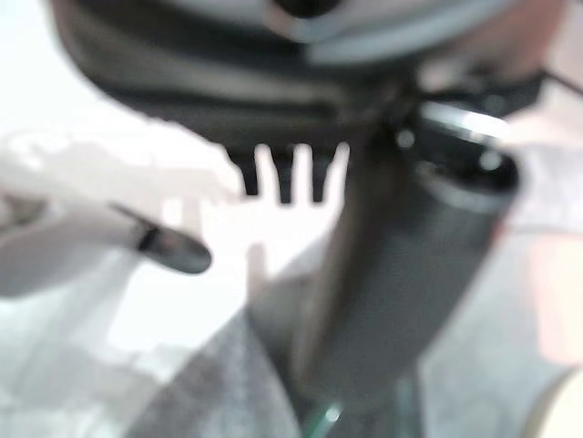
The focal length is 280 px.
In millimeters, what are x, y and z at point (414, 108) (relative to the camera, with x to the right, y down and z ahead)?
(21, -23, 52)

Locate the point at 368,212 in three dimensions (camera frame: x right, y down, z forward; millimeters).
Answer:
(13, -4, 56)

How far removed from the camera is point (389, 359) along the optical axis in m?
0.073

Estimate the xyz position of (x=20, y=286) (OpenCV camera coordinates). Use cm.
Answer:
(-15.7, 3.1, 15.1)

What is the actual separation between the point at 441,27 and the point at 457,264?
3.8 cm

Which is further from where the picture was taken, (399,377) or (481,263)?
(399,377)

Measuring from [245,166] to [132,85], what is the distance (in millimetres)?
98

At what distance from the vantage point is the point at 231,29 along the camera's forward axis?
3.9 cm

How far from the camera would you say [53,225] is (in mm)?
157

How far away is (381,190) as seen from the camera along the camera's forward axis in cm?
5.4

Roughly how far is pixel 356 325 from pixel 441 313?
0.019 meters

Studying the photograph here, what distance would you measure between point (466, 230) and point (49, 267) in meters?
0.211

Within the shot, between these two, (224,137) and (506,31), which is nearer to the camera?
(506,31)

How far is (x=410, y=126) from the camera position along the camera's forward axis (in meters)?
0.054

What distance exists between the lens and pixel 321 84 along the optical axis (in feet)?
0.150

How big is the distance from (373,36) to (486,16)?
15mm

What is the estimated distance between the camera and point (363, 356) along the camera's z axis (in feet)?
0.244

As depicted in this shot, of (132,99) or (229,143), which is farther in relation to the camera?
(229,143)

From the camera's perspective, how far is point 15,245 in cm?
13.8

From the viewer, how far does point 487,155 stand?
0.052 metres
